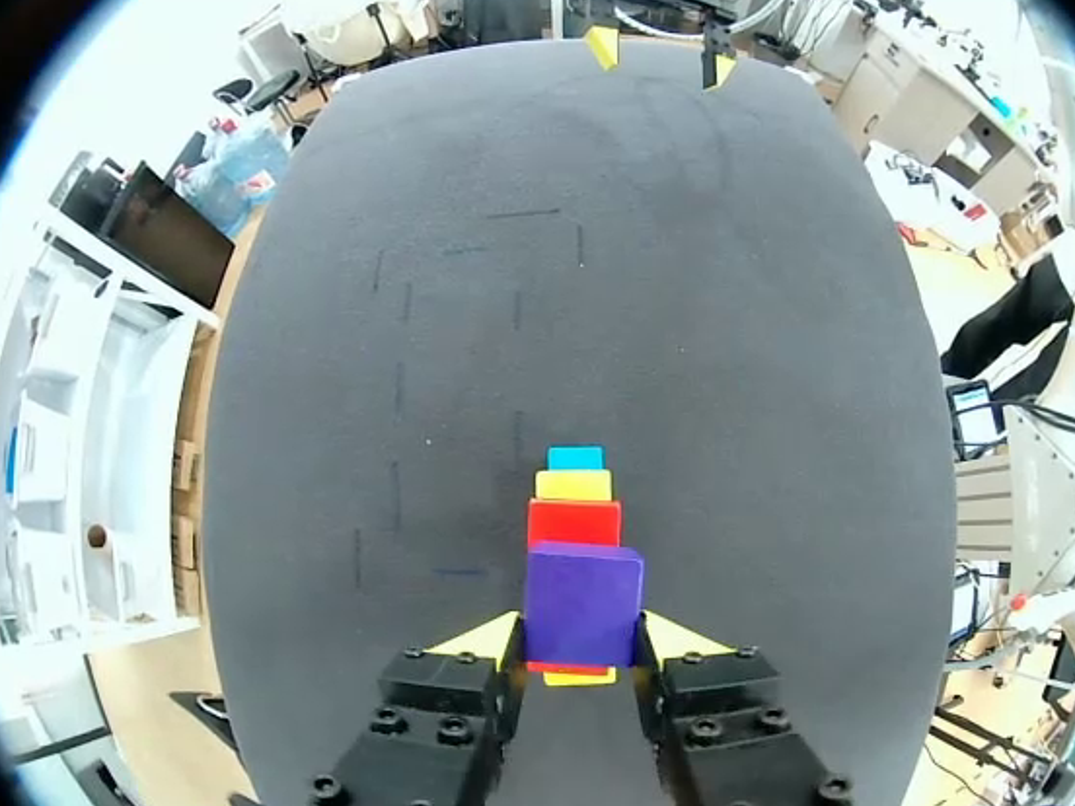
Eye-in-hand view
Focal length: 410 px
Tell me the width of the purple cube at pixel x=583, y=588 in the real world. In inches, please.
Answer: I'd say 1.3 in.
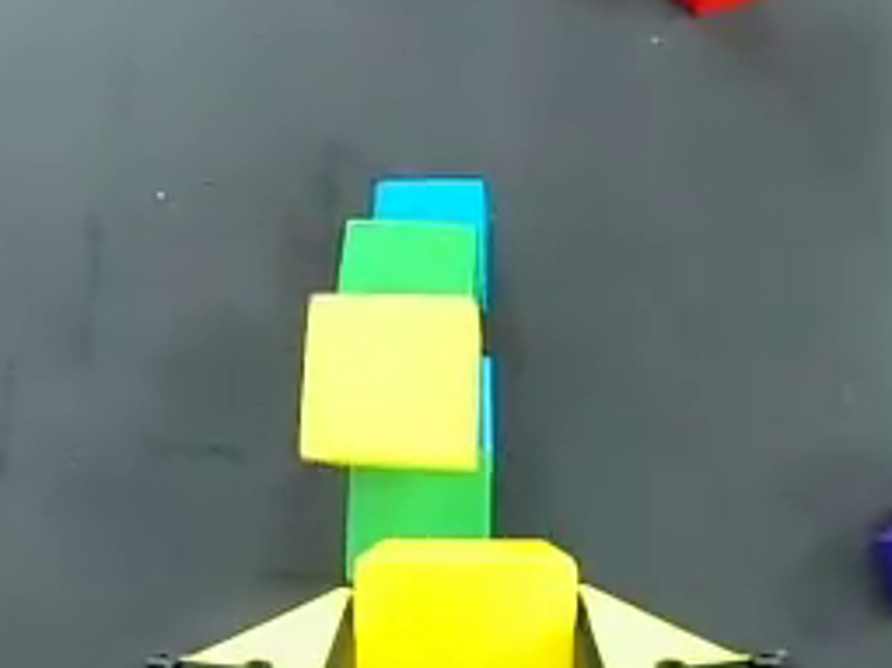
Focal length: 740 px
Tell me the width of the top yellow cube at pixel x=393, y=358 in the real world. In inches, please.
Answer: I'd say 1.2 in.
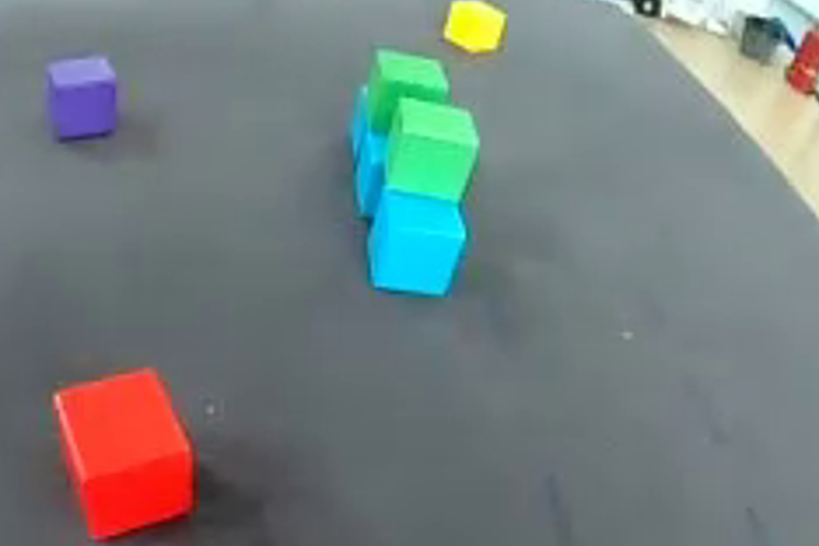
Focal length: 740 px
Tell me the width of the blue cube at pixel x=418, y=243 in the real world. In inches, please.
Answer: I'd say 1.4 in.
